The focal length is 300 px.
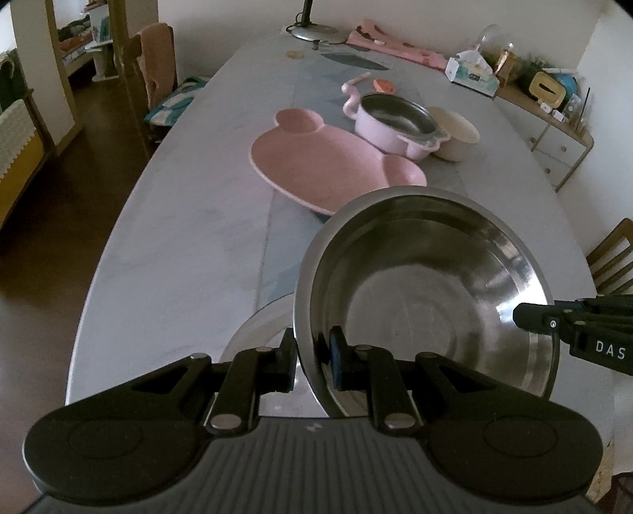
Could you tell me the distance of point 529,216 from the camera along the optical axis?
0.42 metres

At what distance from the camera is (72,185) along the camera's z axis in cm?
125.9

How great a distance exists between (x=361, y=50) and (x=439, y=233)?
0.82 metres

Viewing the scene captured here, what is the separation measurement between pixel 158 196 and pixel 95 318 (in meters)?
0.17

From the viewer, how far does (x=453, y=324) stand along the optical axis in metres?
0.20

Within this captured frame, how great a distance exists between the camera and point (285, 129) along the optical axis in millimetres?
390

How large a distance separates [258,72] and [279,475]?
0.69 m

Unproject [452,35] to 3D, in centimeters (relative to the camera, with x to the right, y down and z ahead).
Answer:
(55.2, -90.6, 81.2)

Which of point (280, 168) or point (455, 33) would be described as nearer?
point (280, 168)

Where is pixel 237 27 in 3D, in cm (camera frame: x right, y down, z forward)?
(-29.6, -92.5, 85.1)

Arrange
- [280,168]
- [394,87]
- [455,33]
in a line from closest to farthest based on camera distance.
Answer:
1. [280,168]
2. [394,87]
3. [455,33]

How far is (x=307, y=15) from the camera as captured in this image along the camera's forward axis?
0.70 meters

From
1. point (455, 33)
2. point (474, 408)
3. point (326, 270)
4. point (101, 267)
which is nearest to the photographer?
point (474, 408)

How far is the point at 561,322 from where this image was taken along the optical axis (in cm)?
13.7

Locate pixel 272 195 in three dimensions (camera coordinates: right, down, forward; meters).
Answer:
(-0.050, -0.085, 0.354)

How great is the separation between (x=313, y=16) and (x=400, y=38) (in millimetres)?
348

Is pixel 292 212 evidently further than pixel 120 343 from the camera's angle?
Yes

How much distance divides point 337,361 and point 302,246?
0.22 metres

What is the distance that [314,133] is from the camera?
0.40m

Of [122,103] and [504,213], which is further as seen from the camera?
[122,103]

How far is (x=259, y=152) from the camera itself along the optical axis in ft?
1.16

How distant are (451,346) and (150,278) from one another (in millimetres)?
284

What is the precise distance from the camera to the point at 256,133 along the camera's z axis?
0.42m
